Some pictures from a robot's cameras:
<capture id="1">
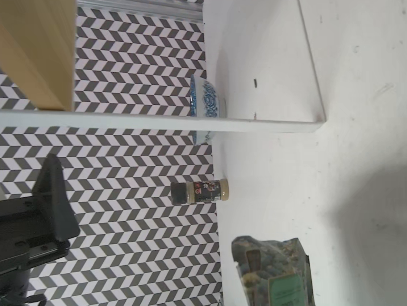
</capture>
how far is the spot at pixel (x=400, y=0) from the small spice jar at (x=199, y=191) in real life A string stretched from the small spice jar at (x=199, y=191) to the spot at pixel (x=400, y=0) would measure 34.6 centimeters.
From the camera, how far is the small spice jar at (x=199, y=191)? The camera is separated from the small spice jar at (x=199, y=191) by 41.4 centimeters.
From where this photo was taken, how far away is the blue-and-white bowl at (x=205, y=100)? The z-distance from the camera to the blue-and-white bowl at (x=205, y=100) is 39.4 centimeters.
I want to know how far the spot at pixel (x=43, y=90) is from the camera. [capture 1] From the lens, the spot at pixel (x=43, y=90) is about 12.0 centimeters away.
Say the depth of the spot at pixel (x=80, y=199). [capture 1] From the lens, the spot at pixel (x=80, y=199) is about 58.3 centimeters away.
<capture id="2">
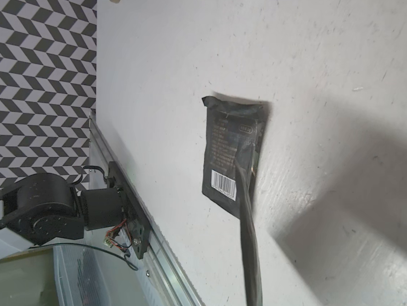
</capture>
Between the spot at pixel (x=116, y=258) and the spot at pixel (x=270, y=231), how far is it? The straight-line distance between the spot at pixel (x=270, y=231) and the spot at pixel (x=116, y=258) is 41.4 centimeters.
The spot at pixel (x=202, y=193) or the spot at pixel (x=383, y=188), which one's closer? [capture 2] Between the spot at pixel (x=383, y=188) and the spot at pixel (x=202, y=193), the lens is nearest to the spot at pixel (x=383, y=188).
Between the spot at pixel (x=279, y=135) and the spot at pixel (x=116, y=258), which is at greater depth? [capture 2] Between the spot at pixel (x=279, y=135) and the spot at pixel (x=116, y=258), the one lying at greater depth is the spot at pixel (x=116, y=258).
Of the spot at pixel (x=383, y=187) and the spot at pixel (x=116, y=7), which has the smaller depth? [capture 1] Between the spot at pixel (x=383, y=187) and the spot at pixel (x=116, y=7), the lens is nearest to the spot at pixel (x=383, y=187).
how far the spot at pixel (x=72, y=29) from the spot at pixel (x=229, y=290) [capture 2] The vector from the spot at pixel (x=72, y=29) to the spot at pixel (x=229, y=290) has a length of 55.3 centimeters.
